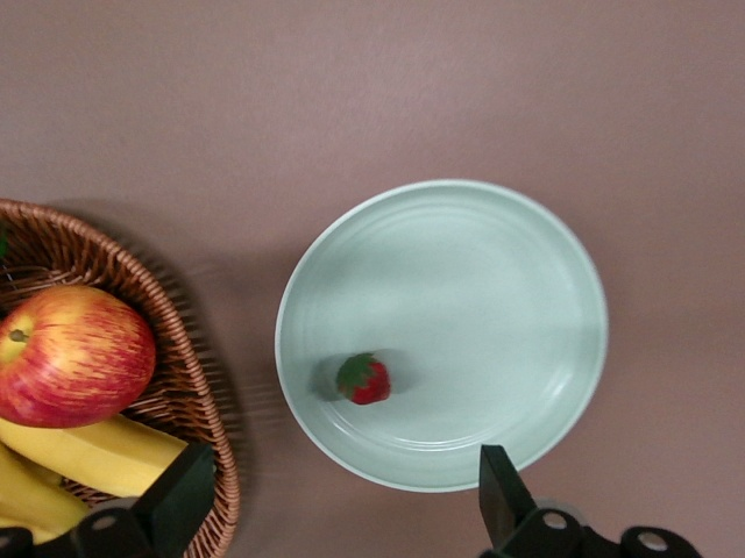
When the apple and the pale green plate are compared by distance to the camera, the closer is the apple.
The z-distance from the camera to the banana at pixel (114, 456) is 0.25 m.
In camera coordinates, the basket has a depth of 0.25 m.
